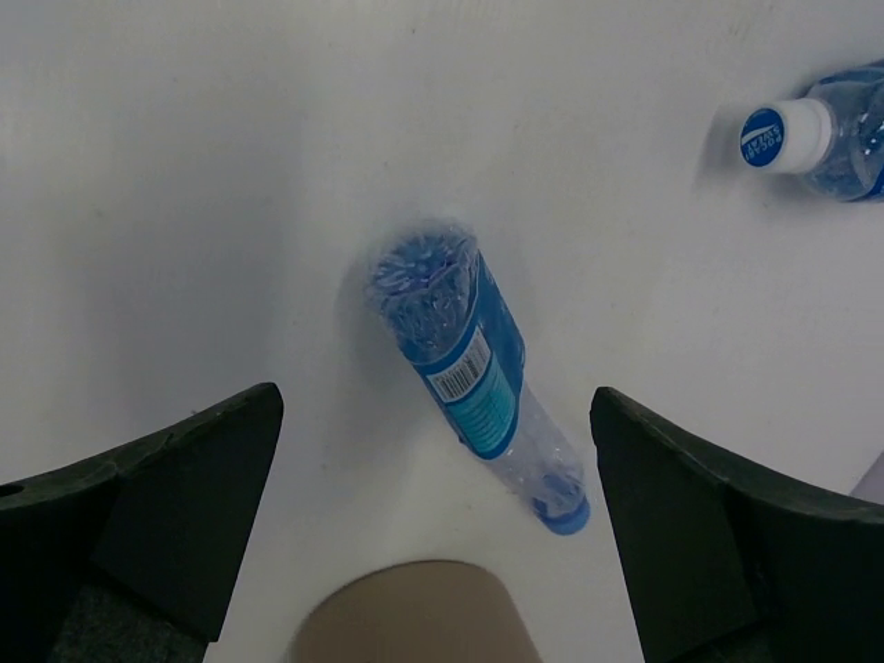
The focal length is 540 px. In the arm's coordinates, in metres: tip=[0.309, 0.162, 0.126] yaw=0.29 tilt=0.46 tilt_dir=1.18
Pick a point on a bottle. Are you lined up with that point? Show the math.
Bottle: at (431, 289)
Going straight down, the gripper lands at: (383, 285)
Gap right in the picture ≈ 0.015 m
Gap up in the picture ≈ 0.003 m
Picture right, in the arm's axes = (cos(yaw), sin(yaw)) = (cos(0.29), sin(0.29)) = (0.958, 0.286)
Picture up, in the arm's axes = (-sin(yaw), cos(yaw)) = (-0.286, 0.958)
Move = gap right · picture right + gap up · picture up = 0.015 · (0.958, 0.286) + 0.003 · (-0.286, 0.958) = (0.014, 0.007) m
Goal = tip + move = (0.309, 0.162) + (0.014, 0.007) = (0.323, 0.169) m
Distance to move = √(0.014² + 0.007²) = 0.016 m
Lined up (within 0.02 m)? 0.016 < 0.02, so yes
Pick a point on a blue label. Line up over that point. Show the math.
Blue label: at (763, 134)
Going straight down, the gripper lands at: (383, 285)
Gap right in the picture ≈ 0.169 m
Gap up in the picture ≈ 0.048 m
Picture right, in the arm's axes = (cos(yaw), sin(yaw)) = (cos(0.29), sin(0.29)) = (0.958, 0.286)
Picture up, in the arm's axes = (-sin(yaw), cos(yaw)) = (-0.286, 0.958)
Move = gap right · picture right + gap up · picture up = 0.169 · (0.958, 0.286) + 0.048 · (-0.286, 0.958) = (0.148, 0.094) m
Goal = tip + move = (0.309, 0.162) + (0.148, 0.094) = (0.457, 0.256) m
Distance to move = √(0.148² + 0.094²) = 0.175 m
Lined up before moving (within 0.02 m)? 0.175 ≥ 0.02, so no
